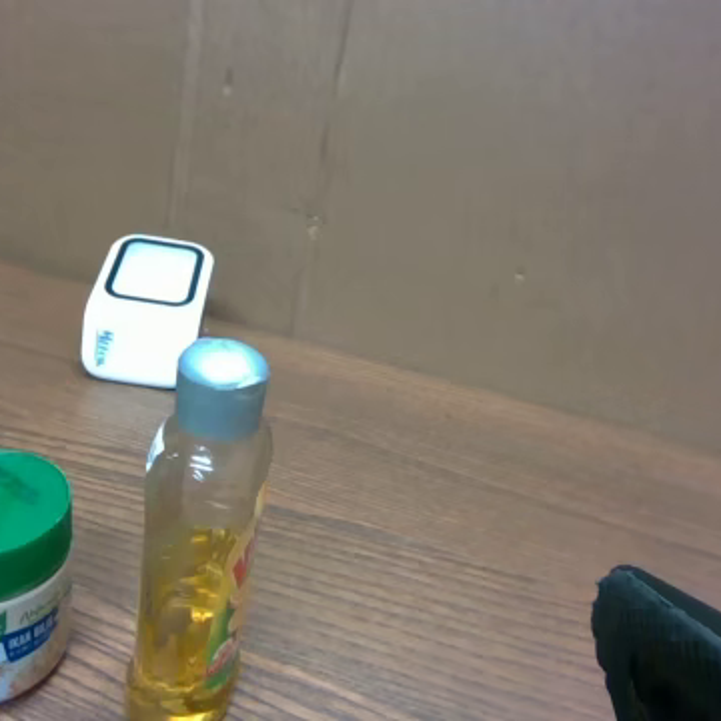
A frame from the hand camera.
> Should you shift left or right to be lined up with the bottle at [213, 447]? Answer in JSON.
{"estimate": "left"}
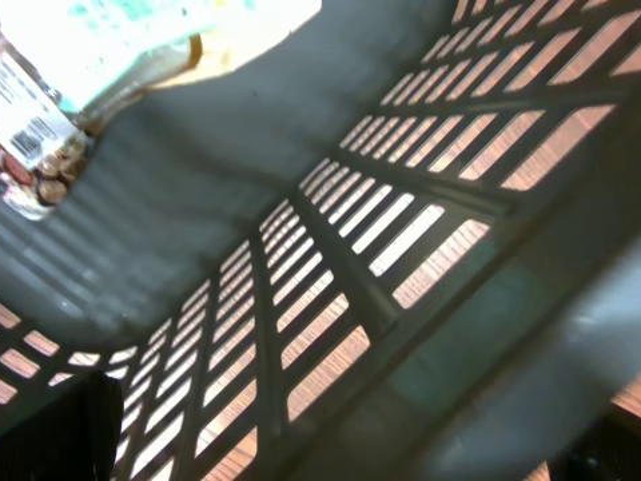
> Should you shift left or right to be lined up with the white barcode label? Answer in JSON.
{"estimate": "left"}
